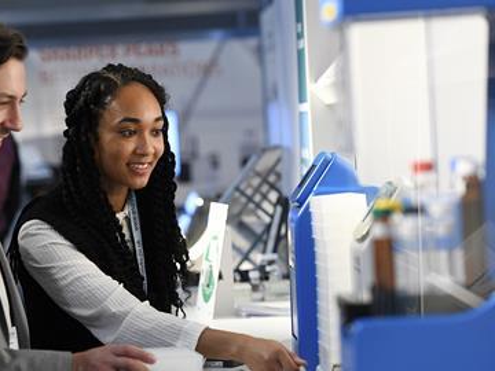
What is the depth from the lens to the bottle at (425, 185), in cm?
207.1
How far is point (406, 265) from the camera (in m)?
2.063
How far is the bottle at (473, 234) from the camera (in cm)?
217.2
